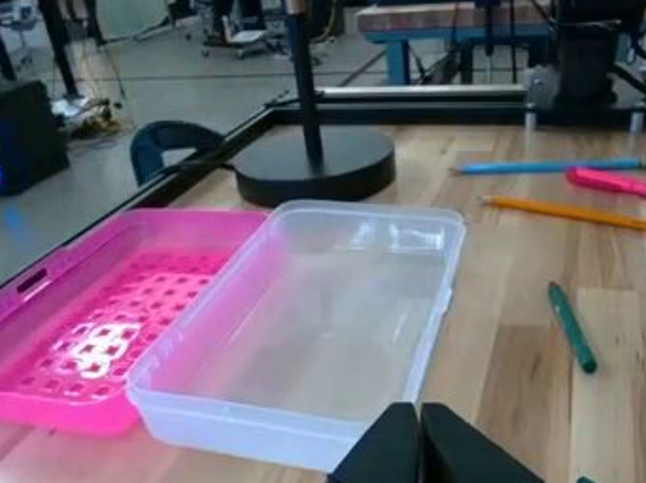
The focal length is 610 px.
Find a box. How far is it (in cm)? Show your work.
Pixel: (310, 348)
Opposite edges: (190, 304), (433, 350)
Size in the image = sqrt((433 - 190)^2 + (350 - 304)^2) = 247 px
Actual size: about 13.5 cm
Distance from the camera = focal length * actual size / size in the image = 610 * 13.5 / 247 = 33.3 cm
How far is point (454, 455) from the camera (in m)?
0.083
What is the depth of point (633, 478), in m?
0.254
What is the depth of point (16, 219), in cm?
294.1
